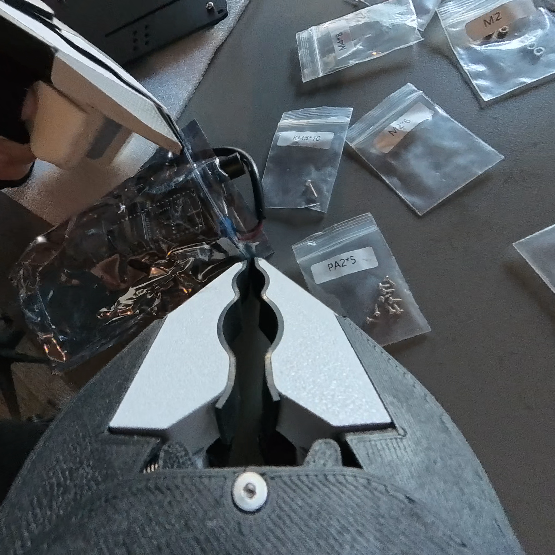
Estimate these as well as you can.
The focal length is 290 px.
Out of the spot at pixel (171, 277) and the spot at pixel (92, 166), closest to the camera is the spot at pixel (171, 277).
The distance from the camera to the spot at pixel (241, 244) is 0.148 metres.
A straight line from the spot at pixel (171, 277) to the spot at pixel (149, 351) would be 0.075 metres long.
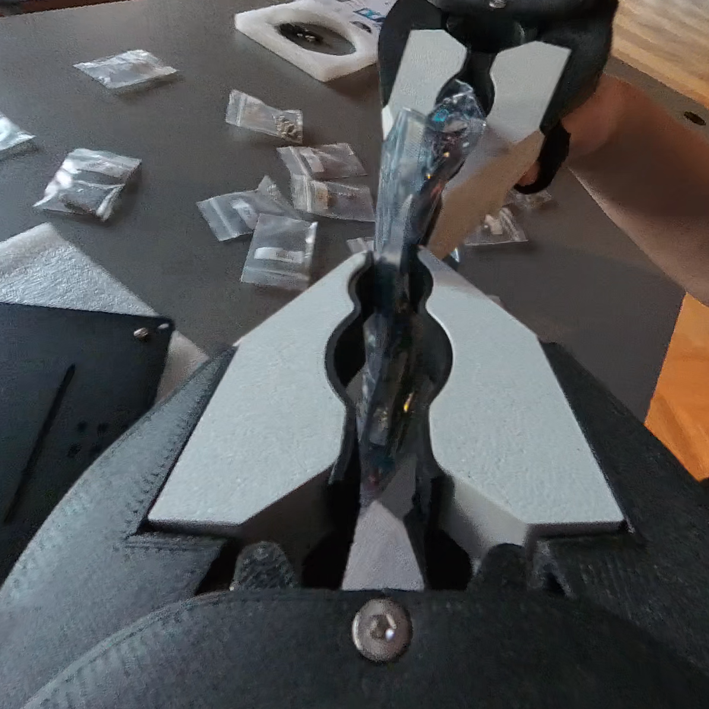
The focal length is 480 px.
Out of the spot at pixel (580, 355) and the spot at pixel (286, 372), closest to the camera is the spot at pixel (286, 372).
The distance from the camera to the spot at pixel (242, 143) is 0.368 metres.
A straight line from the spot at pixel (286, 372) to the spot at pixel (580, 355) would be 0.290 metres long.
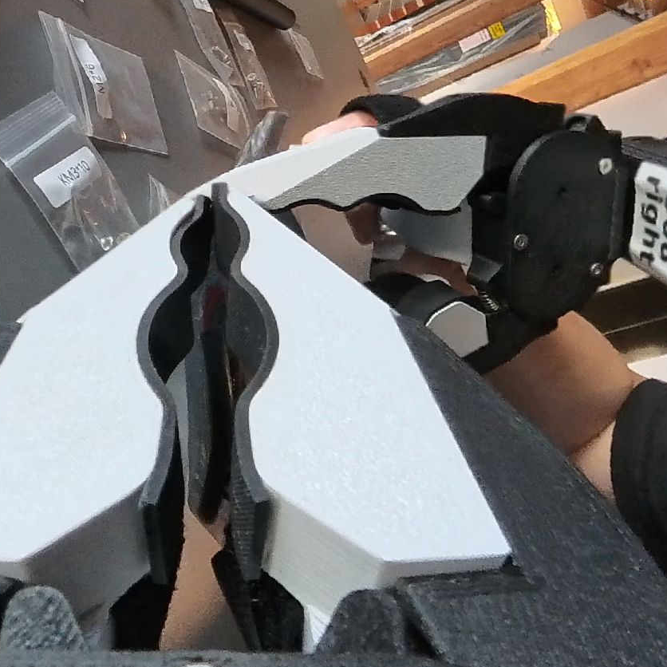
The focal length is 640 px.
Out of the spot at pixel (639, 424) and the spot at pixel (315, 30), closest to the camera is the spot at pixel (639, 424).
The distance from the camera to the spot at pixel (190, 334) is 0.108 metres.
A straight line from the spot at pixel (190, 334) to the spot at pixel (376, 69) would be 4.859 metres long.
